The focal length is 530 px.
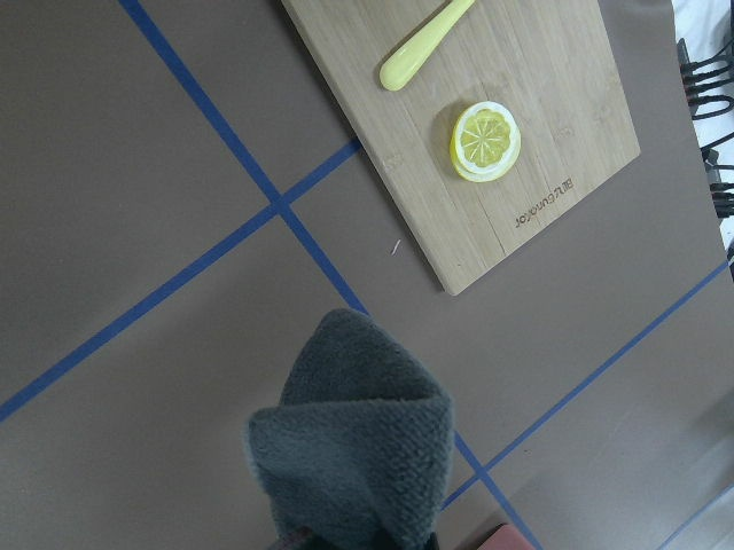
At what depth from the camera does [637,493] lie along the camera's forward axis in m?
0.743

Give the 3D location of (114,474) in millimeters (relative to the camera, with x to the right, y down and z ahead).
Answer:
(-212, 165, 445)

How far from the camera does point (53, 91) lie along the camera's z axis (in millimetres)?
345

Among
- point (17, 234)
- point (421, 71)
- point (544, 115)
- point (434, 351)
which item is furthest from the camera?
point (434, 351)

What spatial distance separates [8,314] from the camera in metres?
0.376

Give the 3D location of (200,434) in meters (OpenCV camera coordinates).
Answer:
(-0.145, 0.136, 0.463)

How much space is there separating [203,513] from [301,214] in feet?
0.956

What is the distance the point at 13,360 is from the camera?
387 mm

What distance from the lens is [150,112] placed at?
370 mm

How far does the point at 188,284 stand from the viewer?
1.372ft

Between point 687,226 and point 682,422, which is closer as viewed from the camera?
point 687,226

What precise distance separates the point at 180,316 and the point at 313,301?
0.110 metres

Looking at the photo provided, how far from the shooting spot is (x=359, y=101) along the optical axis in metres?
0.407

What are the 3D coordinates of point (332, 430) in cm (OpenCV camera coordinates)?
(-0.9, 3.8, 13.4)

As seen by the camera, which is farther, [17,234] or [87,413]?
[87,413]

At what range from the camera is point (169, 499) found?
47.2cm

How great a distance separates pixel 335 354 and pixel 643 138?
0.494 metres

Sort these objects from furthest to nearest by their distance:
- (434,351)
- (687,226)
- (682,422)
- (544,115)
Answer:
(682,422)
(687,226)
(434,351)
(544,115)

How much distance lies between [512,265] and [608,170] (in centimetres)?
13.0

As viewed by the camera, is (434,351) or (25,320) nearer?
(25,320)

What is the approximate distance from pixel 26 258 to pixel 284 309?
192mm

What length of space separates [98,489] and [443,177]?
1.283 ft

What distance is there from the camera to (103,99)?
357 millimetres
